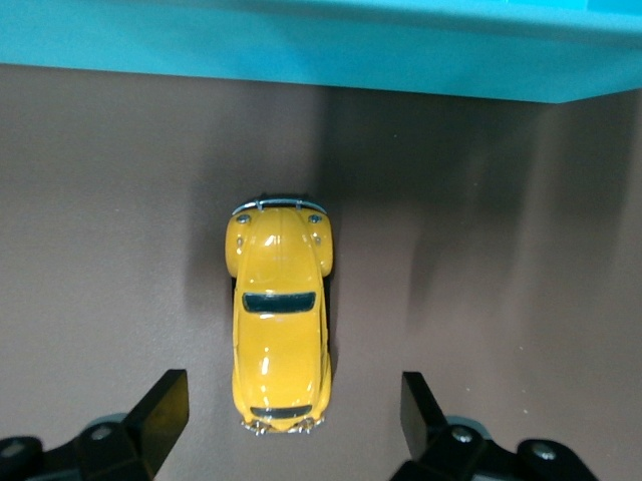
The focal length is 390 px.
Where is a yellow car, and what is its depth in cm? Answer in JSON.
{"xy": [277, 237], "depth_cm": 16.4}
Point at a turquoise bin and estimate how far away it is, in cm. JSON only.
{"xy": [536, 50], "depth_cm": 11.8}
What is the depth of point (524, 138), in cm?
19.0
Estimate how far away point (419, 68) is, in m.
0.145
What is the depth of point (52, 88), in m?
0.173
